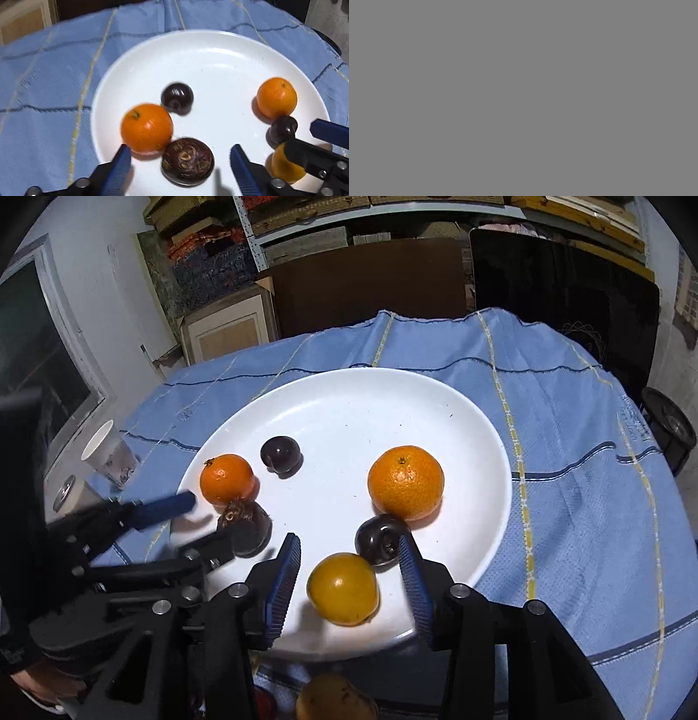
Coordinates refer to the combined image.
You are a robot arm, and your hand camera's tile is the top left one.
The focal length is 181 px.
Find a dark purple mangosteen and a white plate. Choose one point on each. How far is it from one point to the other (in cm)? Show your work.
Dark purple mangosteen: at (188, 161), depth ~ 13.4 cm
White plate: at (211, 61), depth ~ 24.6 cm
Gap across the image ~ 11.0 cm
Depth gap = 24.6 - 13.4 = 11.2 cm
Total distance = sqrt(gap across the image**2 + depth gap**2) = sqrt(11.0**2 + 11.2**2) = 15.7 cm
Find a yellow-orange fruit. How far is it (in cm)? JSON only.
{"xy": [286, 167], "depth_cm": 12.4}
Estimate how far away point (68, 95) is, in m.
0.214
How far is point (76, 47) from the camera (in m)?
0.289
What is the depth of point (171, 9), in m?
0.355
